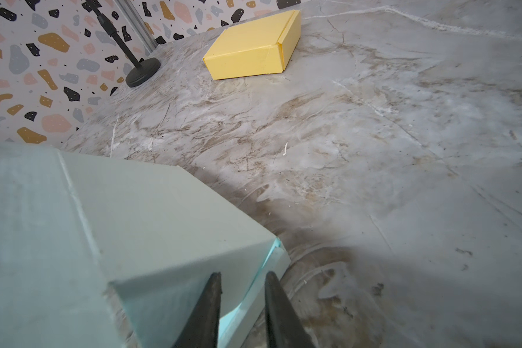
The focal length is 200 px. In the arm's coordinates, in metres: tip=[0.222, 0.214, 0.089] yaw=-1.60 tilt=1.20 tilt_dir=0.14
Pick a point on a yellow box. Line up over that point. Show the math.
Yellow box: at (252, 49)
Going straight down, the gripper lands at: (280, 306)
Gap right in the image ~ 0.009 m (as if seen from straight overhead; perspective puts the point's pixel left of the landing spot)
Gap up in the image ~ 0.314 m
Image right, in the arm's axes = (cos(yaw), sin(yaw)) = (cos(-1.60), sin(-1.60)) = (-0.029, -1.000)
Image up, in the arm's axes = (-sin(yaw), cos(yaw)) = (1.000, -0.029)
Move = gap right * image right + gap up * image up = 0.009 * (-0.029, -1.000) + 0.314 * (1.000, -0.029) = (0.314, -0.018) m
Goal = tip + move = (0.222, 0.214) + (0.314, -0.018) = (0.536, 0.196) m
Length of the move = sqrt(0.314**2 + (-0.018)**2) = 0.315 m
Lined up to begin with (within 0.02 m)? 0.315 >= 0.02, so no
